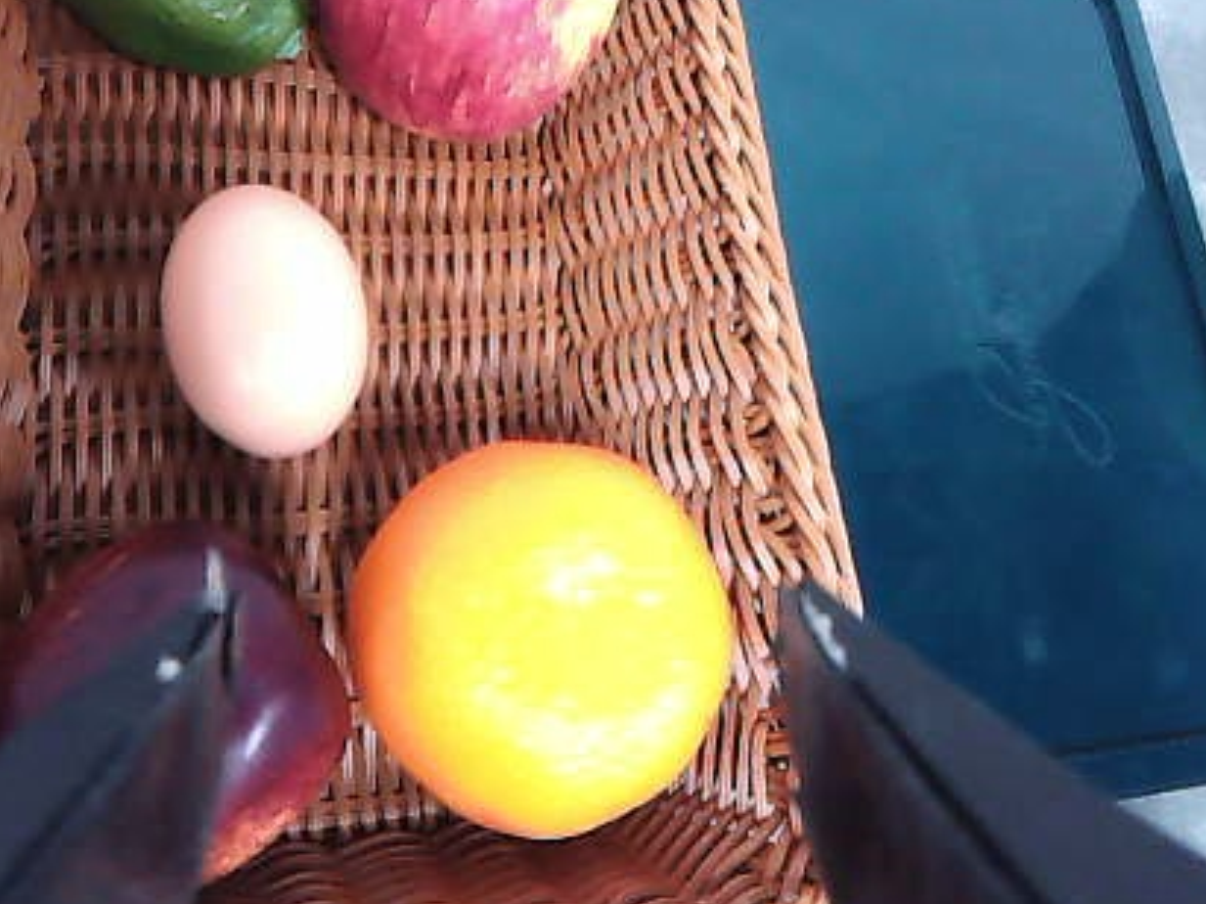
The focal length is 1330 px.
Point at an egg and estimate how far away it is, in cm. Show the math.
Location: (259, 294)
Edge pixels: (265, 186), (265, 456)
Size in the image = 456 - 186 = 270 px
Physical size: about 5.9 cm
Depth = focal length * physical size / size in the image = 1330 * 5.9 / 270 = 29.1 cm
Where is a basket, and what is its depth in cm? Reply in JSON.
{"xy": [579, 280], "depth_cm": 34.2}
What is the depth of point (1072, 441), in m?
0.393
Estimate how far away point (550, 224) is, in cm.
35.1
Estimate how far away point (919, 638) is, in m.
0.354
